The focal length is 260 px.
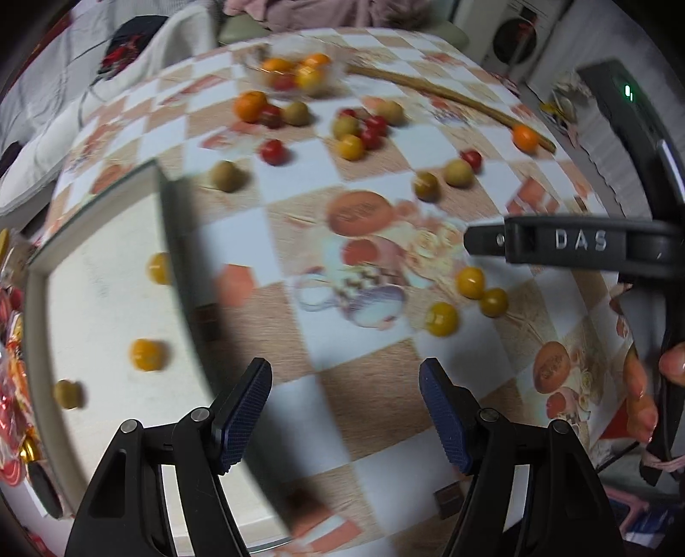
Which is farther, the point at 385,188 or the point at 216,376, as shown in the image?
the point at 385,188

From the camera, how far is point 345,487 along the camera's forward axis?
13.3 cm

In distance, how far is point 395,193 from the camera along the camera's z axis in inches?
7.89

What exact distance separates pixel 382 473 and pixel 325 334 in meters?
0.098

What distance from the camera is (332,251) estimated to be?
180 millimetres

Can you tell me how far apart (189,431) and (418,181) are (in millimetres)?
208

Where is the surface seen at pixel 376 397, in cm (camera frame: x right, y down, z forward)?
(1.9, 6.5, 15.4)

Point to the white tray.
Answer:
[107, 300]

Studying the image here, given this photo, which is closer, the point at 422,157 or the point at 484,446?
the point at 484,446

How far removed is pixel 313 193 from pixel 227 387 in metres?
0.152

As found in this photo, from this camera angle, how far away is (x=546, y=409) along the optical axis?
0.154 metres

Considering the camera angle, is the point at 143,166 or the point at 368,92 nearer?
the point at 143,166

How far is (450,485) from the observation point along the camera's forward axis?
0.135 meters

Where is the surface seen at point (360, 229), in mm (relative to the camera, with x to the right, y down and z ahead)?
(11, -46, 187)

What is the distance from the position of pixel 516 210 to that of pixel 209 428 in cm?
28.4

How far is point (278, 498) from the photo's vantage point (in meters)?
0.121

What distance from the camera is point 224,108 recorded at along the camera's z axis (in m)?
0.227

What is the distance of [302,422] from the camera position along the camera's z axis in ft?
0.477
